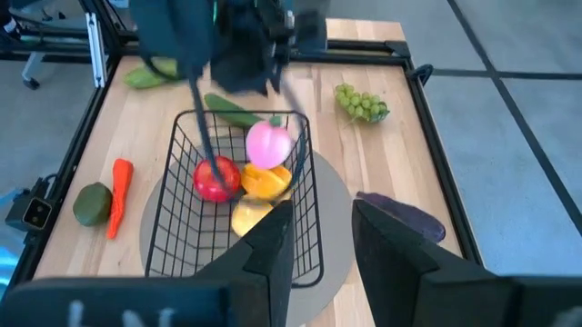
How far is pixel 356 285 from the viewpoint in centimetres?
48.5

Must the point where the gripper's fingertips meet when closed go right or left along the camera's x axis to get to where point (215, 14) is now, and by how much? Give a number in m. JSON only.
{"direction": "left", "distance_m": 0.067}

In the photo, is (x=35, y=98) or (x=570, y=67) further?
(x=570, y=67)

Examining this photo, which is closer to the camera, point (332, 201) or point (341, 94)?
point (332, 201)

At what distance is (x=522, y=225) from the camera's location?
1478mm

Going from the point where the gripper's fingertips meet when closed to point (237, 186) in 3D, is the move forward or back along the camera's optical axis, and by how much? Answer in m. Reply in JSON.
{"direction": "forward", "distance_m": 0.409}

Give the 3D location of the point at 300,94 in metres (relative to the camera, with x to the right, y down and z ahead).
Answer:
(0.026, -0.159, 0.699)

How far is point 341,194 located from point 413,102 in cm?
32.5

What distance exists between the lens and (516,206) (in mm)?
1532

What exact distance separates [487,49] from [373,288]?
2.800m

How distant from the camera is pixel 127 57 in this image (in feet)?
2.377

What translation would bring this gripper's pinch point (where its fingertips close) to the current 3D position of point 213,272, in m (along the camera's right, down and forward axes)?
(-0.026, 0.003, -0.052)

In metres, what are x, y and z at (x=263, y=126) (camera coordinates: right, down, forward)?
(-0.044, -0.058, 0.491)

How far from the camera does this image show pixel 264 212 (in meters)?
0.486

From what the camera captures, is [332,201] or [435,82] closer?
[332,201]

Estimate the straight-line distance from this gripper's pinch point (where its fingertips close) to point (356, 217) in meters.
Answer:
0.018

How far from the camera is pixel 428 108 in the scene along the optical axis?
68.8cm

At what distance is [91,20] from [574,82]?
2.928 m

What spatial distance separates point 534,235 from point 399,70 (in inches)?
51.89

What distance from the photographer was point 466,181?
1586mm

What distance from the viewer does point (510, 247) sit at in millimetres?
1407

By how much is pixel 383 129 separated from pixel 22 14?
0.931 m

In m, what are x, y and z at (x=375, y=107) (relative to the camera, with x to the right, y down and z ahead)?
(0.182, -0.115, 0.623)

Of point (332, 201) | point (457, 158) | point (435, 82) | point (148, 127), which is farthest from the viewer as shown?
point (435, 82)

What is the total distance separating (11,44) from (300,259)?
84.0 cm

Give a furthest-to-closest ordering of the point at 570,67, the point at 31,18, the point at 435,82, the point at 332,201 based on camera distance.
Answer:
the point at 570,67
the point at 435,82
the point at 31,18
the point at 332,201

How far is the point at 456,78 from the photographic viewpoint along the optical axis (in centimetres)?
203.5
